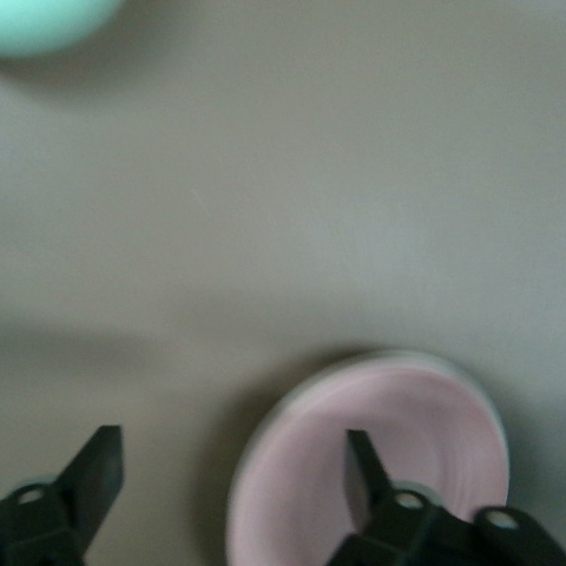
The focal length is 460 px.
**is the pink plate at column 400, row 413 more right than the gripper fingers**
yes

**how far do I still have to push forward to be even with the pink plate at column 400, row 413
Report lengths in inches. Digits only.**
4.7

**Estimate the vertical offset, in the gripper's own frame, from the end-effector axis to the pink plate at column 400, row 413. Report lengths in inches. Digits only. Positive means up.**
-1.0

